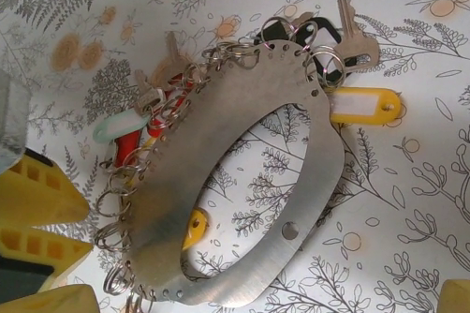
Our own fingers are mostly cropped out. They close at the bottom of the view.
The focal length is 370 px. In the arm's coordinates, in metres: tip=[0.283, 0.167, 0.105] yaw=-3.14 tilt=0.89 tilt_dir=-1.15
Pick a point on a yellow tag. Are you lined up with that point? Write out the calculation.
Yellow tag: at (364, 109)
Going straight down, the gripper lands at: (355, 295)
Offset right in the picture ≈ 0.015 m
Offset up in the picture ≈ 0.091 m
Picture right, in the arm's axes = (cos(yaw), sin(yaw)) = (cos(-3.14), sin(-3.14)) = (-1.000, -0.002)
Picture up, in the arm's axes = (-sin(yaw), cos(yaw)) = (0.002, -1.000)
Move = offset right · picture right + offset up · picture up = 0.015 · (-1.000, -0.002) + 0.091 · (0.002, -1.000) = (-0.015, -0.091) m
New position = tip + move = (0.283, 0.167) + (-0.015, -0.091) = (0.268, 0.076) m
Distance to move = √((-0.015)² + (-0.091)²) = 0.092 m
Lined up (within 0.02 m)? 0.092 ≥ 0.02, so no
